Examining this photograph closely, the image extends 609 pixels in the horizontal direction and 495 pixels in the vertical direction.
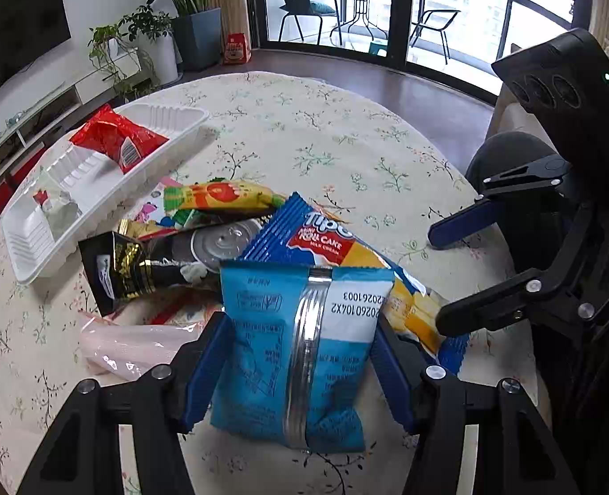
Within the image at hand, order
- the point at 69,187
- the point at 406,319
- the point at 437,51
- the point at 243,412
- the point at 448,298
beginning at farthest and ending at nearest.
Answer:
the point at 437,51 → the point at 69,187 → the point at 448,298 → the point at 406,319 → the point at 243,412

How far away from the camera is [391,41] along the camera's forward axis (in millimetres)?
1736

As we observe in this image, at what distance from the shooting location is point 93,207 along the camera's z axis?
18.1cm

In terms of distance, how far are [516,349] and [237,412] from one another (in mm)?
170

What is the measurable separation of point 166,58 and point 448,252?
245.9cm

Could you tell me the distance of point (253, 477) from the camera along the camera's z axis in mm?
97

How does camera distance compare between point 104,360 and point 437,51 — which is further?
point 437,51

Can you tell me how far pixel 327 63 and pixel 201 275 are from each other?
8.213 feet

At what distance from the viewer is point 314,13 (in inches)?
80.15

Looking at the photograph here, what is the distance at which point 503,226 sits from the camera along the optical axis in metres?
0.186

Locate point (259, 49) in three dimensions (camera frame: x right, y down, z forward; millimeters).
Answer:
(-469, -2110, 2341)

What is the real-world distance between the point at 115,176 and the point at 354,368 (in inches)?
12.91

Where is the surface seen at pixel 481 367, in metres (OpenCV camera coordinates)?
(0.106, 0.071, 0.127)

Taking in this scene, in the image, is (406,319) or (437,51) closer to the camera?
(406,319)

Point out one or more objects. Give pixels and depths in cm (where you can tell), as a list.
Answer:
- blue roll-cake packet (329, 243): 13.8 cm
- pink packet (129, 350): 12.2 cm
- red packet (118, 141): 23.6 cm
- light-blue packet (302, 346): 9.7 cm
- black-and-gold pouch (138, 266): 13.2 cm
- white tray (85, 212)

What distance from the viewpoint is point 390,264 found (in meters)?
0.140

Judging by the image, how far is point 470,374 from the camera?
125mm

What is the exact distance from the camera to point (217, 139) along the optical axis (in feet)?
0.930
